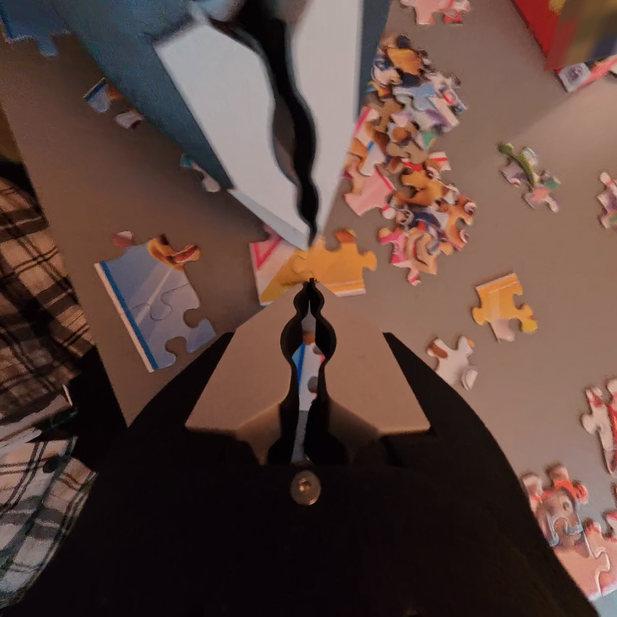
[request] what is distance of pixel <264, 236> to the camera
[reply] 156 millimetres
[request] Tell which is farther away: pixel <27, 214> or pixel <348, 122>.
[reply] Pixel <27, 214>
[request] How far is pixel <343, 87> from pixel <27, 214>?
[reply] 305 millimetres
